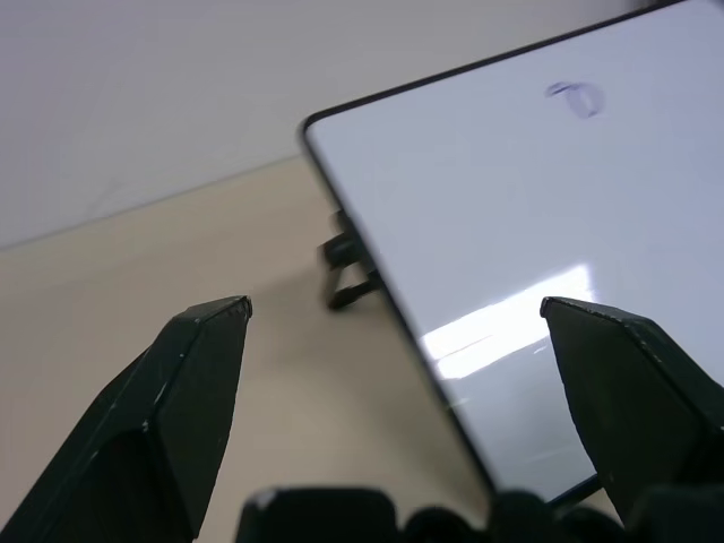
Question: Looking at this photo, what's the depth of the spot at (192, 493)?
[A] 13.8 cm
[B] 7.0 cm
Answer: B

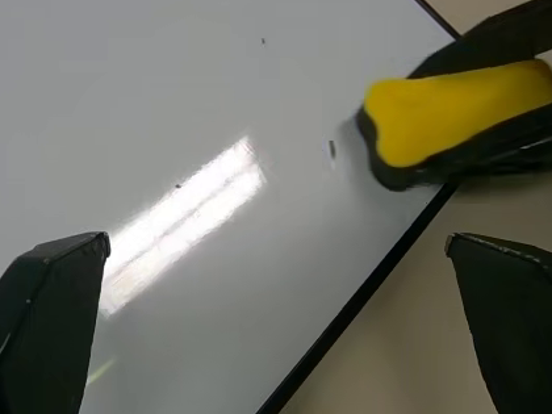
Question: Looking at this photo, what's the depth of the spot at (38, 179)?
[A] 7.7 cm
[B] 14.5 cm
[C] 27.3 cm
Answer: B

